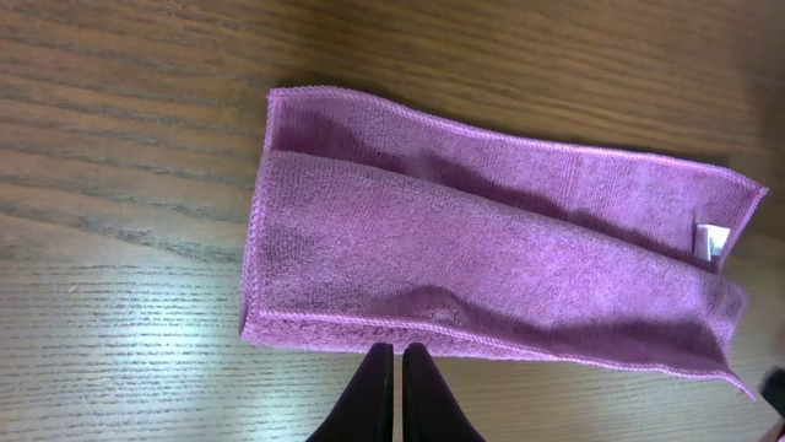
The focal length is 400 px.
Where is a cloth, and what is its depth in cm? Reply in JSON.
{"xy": [461, 238], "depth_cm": 19.2}
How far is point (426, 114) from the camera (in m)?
0.191
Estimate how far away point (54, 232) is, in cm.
16.2
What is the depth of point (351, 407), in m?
0.063
